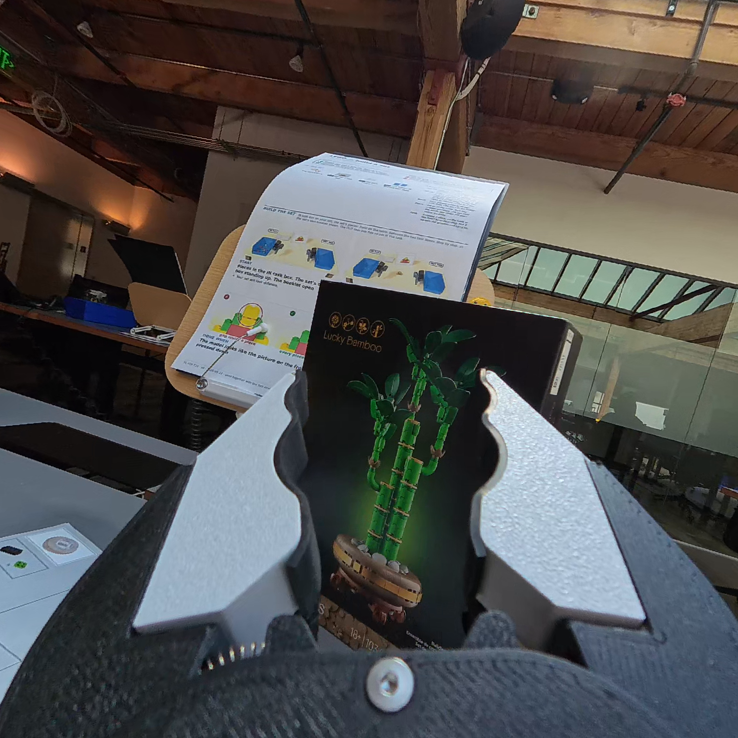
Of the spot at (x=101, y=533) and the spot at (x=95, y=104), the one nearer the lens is the spot at (x=101, y=533).
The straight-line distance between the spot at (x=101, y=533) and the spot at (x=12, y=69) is 20.9 ft.
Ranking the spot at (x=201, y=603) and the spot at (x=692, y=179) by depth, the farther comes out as the spot at (x=692, y=179).
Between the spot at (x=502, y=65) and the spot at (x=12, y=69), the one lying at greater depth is the spot at (x=12, y=69).
